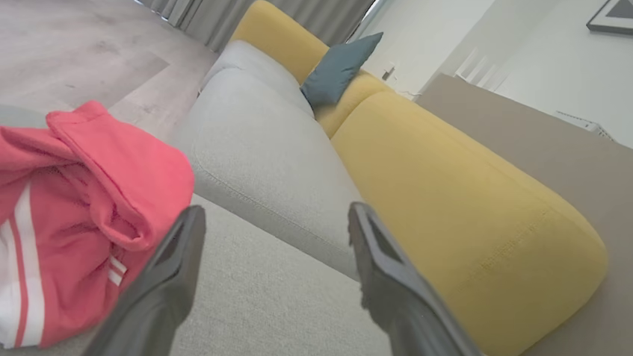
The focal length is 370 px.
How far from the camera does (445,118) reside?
1.709m

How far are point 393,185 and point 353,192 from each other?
4.99 inches

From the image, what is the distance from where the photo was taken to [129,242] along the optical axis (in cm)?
20.8

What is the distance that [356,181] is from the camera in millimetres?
1320

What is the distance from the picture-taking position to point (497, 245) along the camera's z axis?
762 mm

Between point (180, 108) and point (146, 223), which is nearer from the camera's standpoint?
point (146, 223)

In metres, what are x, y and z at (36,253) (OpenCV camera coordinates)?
(-0.184, 0.050, 0.218)

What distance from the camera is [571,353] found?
2.725ft

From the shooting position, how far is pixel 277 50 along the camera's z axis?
8.996ft

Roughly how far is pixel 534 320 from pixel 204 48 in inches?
128.42

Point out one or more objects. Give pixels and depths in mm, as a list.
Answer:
- teal pillow (338, 67): 1964 mm

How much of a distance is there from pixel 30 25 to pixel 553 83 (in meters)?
2.235

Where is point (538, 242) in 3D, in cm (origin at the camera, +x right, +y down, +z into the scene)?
(42.9, 12.7, 74.8)

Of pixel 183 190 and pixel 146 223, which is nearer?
pixel 146 223

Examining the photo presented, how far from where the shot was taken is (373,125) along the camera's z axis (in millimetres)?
1479

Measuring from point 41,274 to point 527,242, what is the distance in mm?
795

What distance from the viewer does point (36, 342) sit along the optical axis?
19.2cm
